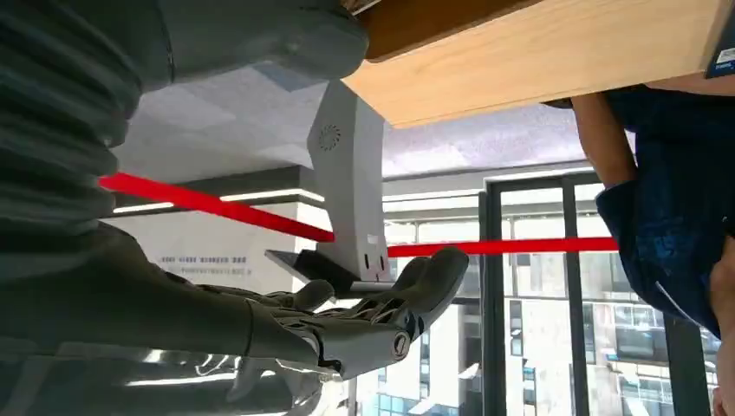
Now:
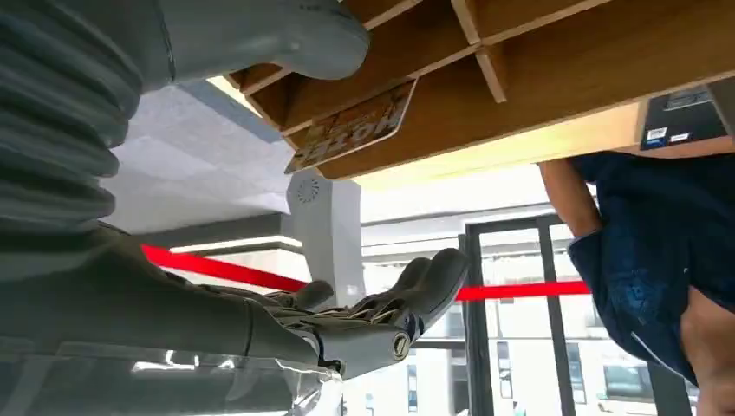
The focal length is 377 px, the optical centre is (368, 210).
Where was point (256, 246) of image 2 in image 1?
[277, 199]
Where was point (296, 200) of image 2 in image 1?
[318, 148]
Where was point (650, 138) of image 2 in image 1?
[720, 61]
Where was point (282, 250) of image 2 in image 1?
[302, 204]
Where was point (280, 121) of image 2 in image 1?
out of view
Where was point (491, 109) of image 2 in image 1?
out of view
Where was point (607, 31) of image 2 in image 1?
out of view
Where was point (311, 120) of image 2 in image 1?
out of view
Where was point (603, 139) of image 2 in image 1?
[665, 61]
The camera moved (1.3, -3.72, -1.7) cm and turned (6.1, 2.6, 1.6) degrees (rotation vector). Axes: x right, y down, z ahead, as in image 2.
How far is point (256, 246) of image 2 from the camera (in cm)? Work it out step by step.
Match in image 1: (277, 199)
Lens distortion: small
Corrected for the turn = (277, 199) rotated by (-6.1, -2.6, -1.6) degrees = (259, 242)
Disparity in y = 242 - 246 = -4 px, too small to triangulate
Estimated depth ≈ 276.6 cm
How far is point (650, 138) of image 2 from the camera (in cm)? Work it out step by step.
Match in image 1: (720, 61)
Lens distortion: small
Corrected for the turn = (720, 61) rotated by (-6.1, -2.6, -1.6) degrees = (674, 102)
Disparity in y = 102 - 138 = -36 px
Pixels from centre = 102 - 210 = -108 px
Depth = (focal length * move down - pixels from centre * move ahead) / disparity = (377 * (-3.72) - (-108) * (-1.7)) / (-36) = (-1402.44 - 183.6) / (-36) = -1586.04 / (-36) = 44.1 cm
